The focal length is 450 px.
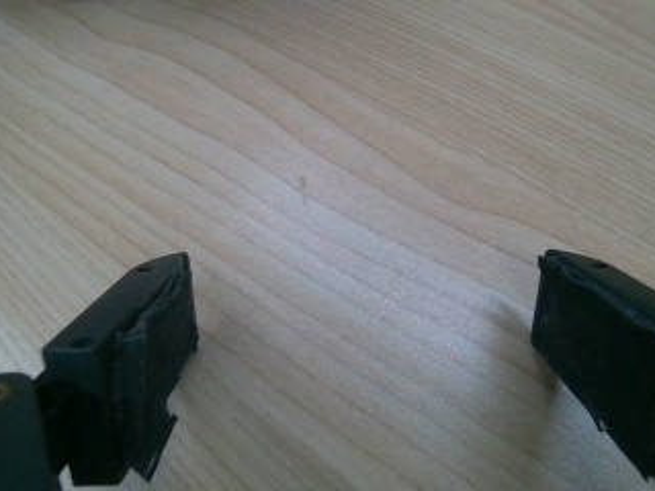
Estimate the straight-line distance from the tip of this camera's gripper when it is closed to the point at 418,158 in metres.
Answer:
0.041

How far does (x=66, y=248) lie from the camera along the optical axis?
115 mm

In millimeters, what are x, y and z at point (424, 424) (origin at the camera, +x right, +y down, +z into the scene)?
(21, 39, 96)

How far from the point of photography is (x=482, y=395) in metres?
0.099

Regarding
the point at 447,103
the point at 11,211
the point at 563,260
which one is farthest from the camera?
the point at 447,103

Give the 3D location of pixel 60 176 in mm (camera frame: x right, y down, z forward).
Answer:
(-76, -20, 126)

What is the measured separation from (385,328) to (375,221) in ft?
0.097

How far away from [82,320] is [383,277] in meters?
0.070

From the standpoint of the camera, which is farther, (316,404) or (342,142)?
(342,142)

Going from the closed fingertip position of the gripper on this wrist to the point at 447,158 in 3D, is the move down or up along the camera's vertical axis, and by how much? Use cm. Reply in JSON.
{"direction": "up", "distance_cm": 3.2}

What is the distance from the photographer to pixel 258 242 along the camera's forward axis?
117 mm

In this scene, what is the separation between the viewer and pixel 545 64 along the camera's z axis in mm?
151

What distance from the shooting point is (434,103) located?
14.2 cm

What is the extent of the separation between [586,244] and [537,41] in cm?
8.2

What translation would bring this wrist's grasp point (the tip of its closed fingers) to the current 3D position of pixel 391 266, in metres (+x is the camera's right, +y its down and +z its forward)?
(0.008, -0.001, 0.002)

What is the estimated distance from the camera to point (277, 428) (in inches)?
3.74

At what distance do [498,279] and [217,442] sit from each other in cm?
7.7

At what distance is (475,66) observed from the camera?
150 mm

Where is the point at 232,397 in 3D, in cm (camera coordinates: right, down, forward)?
(-2.1, 3.4, 9.8)

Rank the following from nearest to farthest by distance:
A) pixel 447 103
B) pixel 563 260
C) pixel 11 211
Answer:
pixel 563 260
pixel 11 211
pixel 447 103

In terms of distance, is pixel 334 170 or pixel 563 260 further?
pixel 334 170

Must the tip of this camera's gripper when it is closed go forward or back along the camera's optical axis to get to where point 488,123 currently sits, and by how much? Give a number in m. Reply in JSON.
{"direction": "forward", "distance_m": 0.025}

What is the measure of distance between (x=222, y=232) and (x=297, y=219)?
20 mm

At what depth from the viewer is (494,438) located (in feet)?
0.310

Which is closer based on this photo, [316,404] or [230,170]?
[316,404]

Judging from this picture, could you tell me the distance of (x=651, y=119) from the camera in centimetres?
13.9

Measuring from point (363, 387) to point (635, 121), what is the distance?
0.120m
